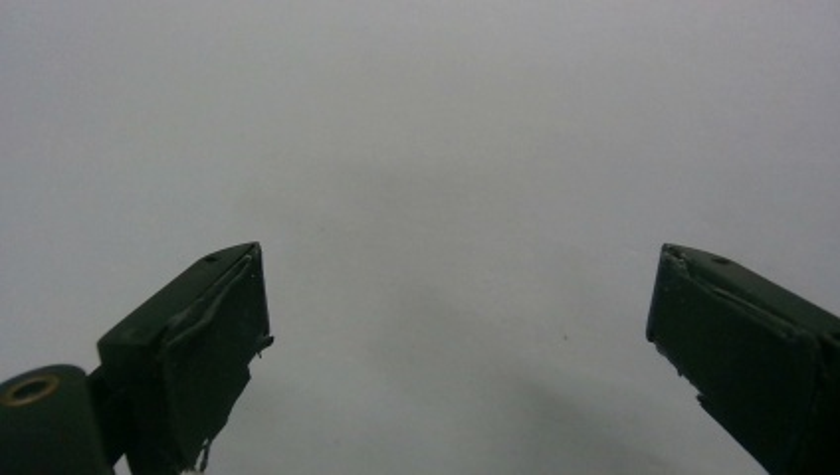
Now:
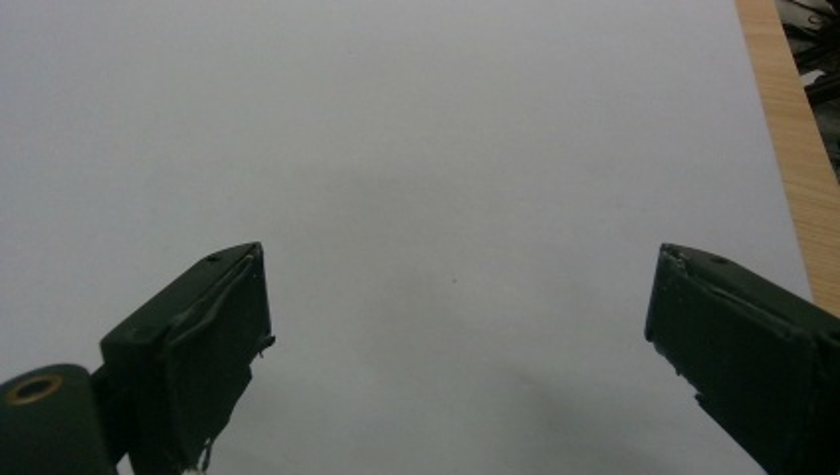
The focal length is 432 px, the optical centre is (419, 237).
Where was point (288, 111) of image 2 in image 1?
[376, 135]
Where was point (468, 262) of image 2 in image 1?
[578, 316]
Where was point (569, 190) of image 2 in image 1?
[683, 241]
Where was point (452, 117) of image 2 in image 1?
[550, 151]
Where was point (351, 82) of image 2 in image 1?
[440, 106]
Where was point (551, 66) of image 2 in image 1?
[653, 97]
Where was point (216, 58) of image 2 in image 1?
[299, 73]
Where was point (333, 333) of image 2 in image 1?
[437, 388]
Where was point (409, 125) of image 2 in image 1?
[504, 157]
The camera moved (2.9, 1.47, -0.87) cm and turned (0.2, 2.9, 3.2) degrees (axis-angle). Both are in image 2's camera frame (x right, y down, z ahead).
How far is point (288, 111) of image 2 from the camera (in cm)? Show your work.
Same point in image 1: (376, 135)
Lens distortion: small
Corrected for the turn = (376, 135) rotated by (-0.2, -2.9, -3.2) degrees = (348, 139)
Parallax in x = 348 - 288 = 60 px
Pixels from centre = 348 - 419 = -71 px
Depth = (focal length * move right - pixels from centre * move ahead) / parallax = (432 * 2.9 - (-71) * (-0.87)) / 60 = (1252.8 - 61.77) / 60 = 1191.03 / 60 = 19.9 cm
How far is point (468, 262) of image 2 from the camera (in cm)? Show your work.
Same point in image 1: (578, 316)
Lens distortion: small
Corrected for the turn = (578, 316) rotated by (-0.2, -2.9, -3.2) degrees = (558, 308)
Parallax in x = 558 - 468 = 90 px
Pixels from centre = 558 - 419 = 139 px
Depth = (focal length * move right - pixels from centre * move ahead) / parallax = (432 * 2.9 - 139 * (-0.87)) / 90 = (1252.8 - (-120.93)) / 90 = 1373.73 / 90 = 15.3 cm
